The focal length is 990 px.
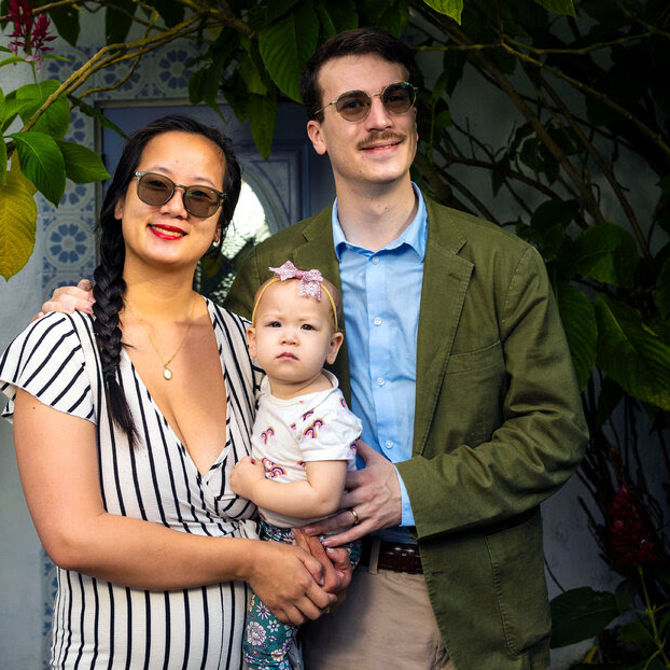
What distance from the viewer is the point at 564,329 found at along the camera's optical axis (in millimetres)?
2060

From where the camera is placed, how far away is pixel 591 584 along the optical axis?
3.65 m

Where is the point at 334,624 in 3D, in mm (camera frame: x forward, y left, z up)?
(1745, 1, -513)

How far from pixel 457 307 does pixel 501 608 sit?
52cm

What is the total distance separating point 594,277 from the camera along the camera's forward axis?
2.19 metres

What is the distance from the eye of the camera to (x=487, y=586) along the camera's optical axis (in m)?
1.70

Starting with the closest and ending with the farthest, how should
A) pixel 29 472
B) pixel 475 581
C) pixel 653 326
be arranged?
pixel 29 472 → pixel 475 581 → pixel 653 326

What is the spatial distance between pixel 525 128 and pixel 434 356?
1827 mm

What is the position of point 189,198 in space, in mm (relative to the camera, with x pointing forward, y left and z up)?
(1571, 230, 214)

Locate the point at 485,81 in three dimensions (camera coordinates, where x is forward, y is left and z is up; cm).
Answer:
(360, -54, 91)

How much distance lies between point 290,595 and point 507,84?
66.2 inches

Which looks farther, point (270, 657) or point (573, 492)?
point (573, 492)

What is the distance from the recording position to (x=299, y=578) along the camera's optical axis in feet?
4.81

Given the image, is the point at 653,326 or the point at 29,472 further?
the point at 653,326

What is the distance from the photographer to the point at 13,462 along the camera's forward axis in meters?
3.60

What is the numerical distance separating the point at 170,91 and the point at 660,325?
1990 millimetres

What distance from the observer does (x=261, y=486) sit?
57.8 inches

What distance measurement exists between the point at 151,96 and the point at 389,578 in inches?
93.6

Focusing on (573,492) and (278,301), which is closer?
(278,301)

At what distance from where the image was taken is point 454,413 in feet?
5.57

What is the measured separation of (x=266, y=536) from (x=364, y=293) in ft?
1.56

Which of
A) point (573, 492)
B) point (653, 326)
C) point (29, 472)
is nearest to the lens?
point (29, 472)

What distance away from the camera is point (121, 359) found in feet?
4.89
